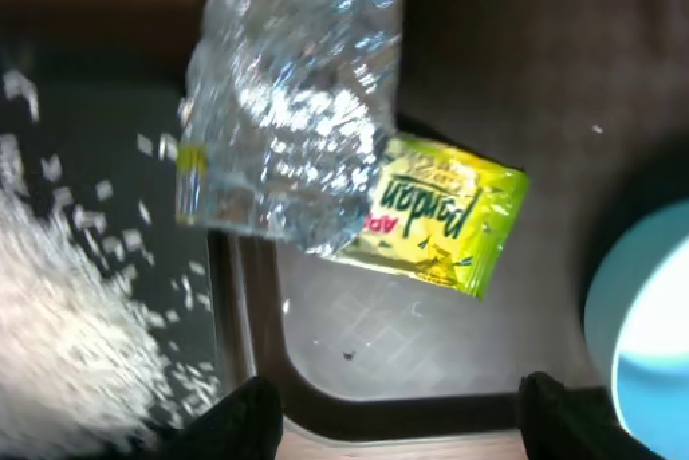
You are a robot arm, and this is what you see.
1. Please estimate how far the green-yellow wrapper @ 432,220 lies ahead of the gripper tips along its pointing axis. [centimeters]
Approximately 9.4 centimeters
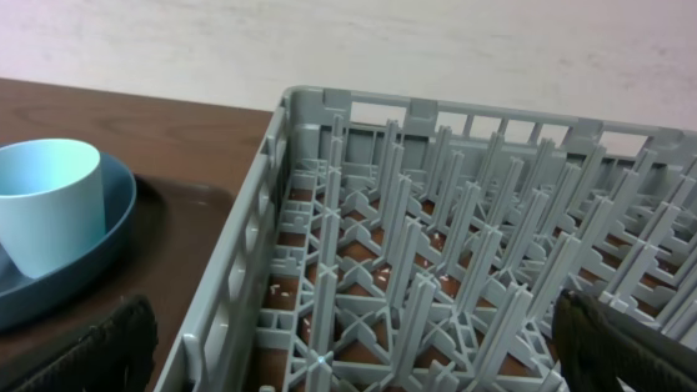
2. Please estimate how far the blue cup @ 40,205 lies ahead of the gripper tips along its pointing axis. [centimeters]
Approximately 14.3 centimeters
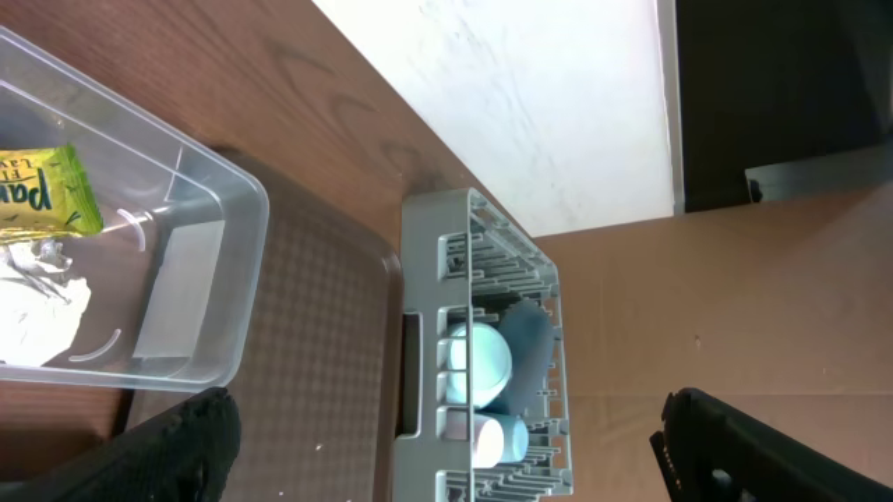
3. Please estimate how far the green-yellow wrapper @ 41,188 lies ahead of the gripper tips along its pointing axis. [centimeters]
Approximately 14.8 centimeters
